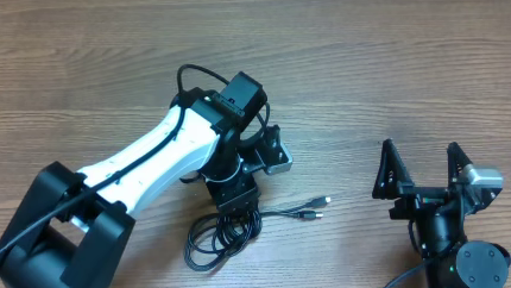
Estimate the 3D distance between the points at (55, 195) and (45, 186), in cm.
1.2
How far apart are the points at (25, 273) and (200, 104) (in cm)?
25.8
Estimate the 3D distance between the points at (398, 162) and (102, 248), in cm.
42.6
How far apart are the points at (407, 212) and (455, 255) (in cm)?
10.8
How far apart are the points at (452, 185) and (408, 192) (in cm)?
11.5
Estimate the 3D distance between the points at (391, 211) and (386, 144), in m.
0.089
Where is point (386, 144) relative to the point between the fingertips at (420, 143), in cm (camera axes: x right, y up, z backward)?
-5.0, -0.1, 1.2
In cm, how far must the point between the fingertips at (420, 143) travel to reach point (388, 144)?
5.2
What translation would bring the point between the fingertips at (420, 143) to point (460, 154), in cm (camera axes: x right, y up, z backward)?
5.1, -1.4, 1.1
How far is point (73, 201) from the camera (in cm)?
48.3
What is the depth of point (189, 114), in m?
0.595
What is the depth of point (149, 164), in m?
0.514
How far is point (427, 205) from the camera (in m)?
0.676
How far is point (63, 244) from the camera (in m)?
0.485
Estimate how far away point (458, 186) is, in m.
0.754
